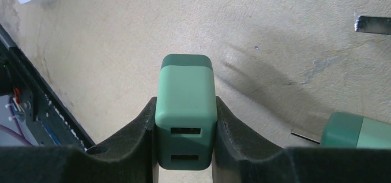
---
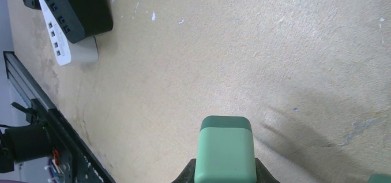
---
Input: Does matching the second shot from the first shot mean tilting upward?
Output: yes
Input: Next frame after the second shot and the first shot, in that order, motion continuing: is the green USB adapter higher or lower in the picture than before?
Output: higher
